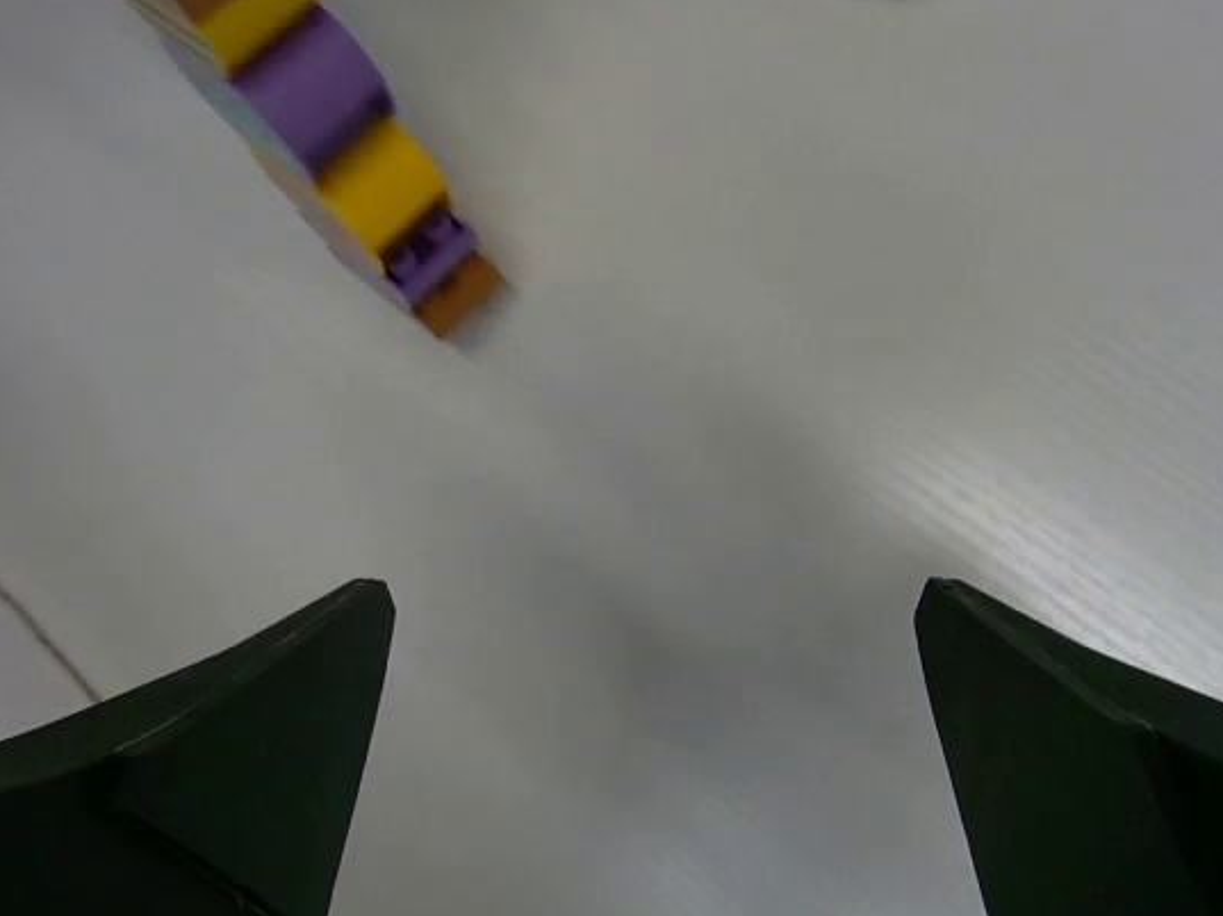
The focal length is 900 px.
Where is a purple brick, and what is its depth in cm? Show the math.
Location: (315, 87)
Endpoints: (271, 129), (364, 52)
Size in pixels = sqrt((364 - 271)^2 + (129 - 52)^2) = 121 px
Actual size: about 3.1 cm
Distance from the camera = focal length * actual size / size in pixels = 900 * 3.1 / 121 = 23.1 cm
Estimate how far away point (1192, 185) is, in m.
0.27
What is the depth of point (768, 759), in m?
0.29
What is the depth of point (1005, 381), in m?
0.28
